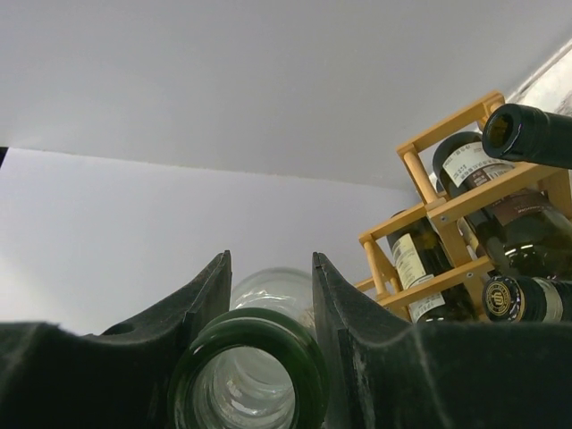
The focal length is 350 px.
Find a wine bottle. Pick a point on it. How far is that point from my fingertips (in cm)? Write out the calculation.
Where the fingertips would meet: pixel (274, 263), depth ~ 14.9 cm
Wine bottle: pixel (519, 133), depth ~ 17.4 cm
Ahead = object depth - fingertip depth = 17.4 - 14.9 = 2.5 cm
Right of the fingertips ~ 12.2 cm
Down from the fingertips ~ -6.1 cm
Total distance = sqrt(ahead**2 + right**2 + down**2) = sqrt(2.5**2 + 12.2**2 + (-6.1)**2) = 13.9 cm
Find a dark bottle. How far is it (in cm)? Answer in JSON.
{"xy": [525, 236], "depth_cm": 30.5}
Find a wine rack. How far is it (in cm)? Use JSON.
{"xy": [441, 210], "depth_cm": 33.3}
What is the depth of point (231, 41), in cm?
51.5
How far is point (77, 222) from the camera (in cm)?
69.3
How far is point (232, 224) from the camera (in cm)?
76.2
